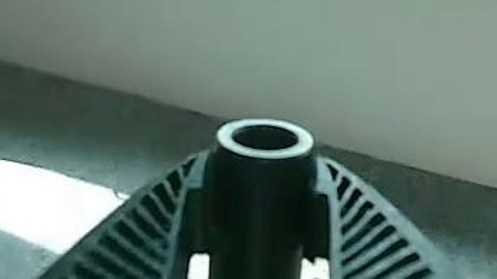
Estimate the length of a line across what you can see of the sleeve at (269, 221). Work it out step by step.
True size ≈ 1.9 cm
Opposite edges: (204, 227), (313, 218)
Apparent size = √((313 − 204)² + (227 − 218)²) = 109 px
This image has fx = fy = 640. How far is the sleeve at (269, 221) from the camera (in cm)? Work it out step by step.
Depth = focal length × true size / apparent size = 640 × 1.9 / 109 = 11.2 cm
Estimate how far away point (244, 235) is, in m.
0.110
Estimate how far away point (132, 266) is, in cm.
9.1
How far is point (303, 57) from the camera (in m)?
0.650
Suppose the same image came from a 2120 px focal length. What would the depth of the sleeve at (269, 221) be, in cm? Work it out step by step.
Depth = focal length × true size / apparent size = 2120 × 1.9 / 109 = 37.0 cm
